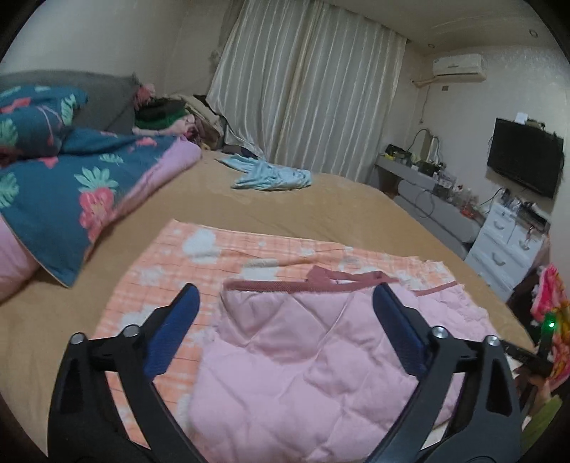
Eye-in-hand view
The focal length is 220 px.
1. I need to know if the spot at (115, 113) is closer than 2.2m to the camera.
Yes
2. Compare the depth of the spot at (325, 166) and the spot at (282, 96). Which is farther?
spot at (325, 166)
3. Distance of the spot at (238, 158) from camera < 2.3m?
Yes
4. Would you say the spot at (422, 124) sits under 5m away from the camera?
Yes
5. What's the distance to the spot at (197, 202) from the camera position (m)?
0.75
6. the depth at the spot at (308, 220) (m)?
0.81
